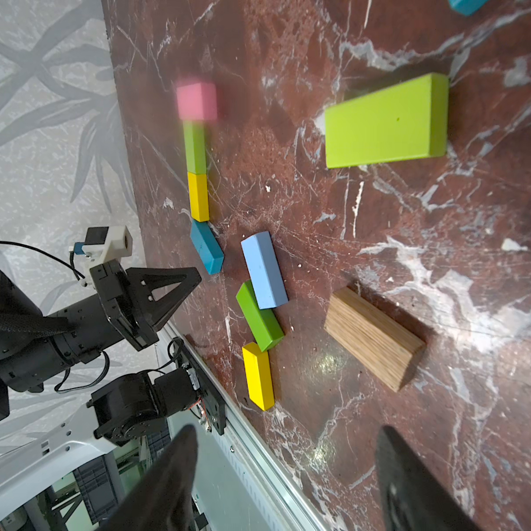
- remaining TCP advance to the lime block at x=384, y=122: 9.0 cm
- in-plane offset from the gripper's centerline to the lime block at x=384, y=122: 4.5 cm right, then 8.2 cm up
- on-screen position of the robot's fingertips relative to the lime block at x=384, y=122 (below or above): below
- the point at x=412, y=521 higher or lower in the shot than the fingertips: lower
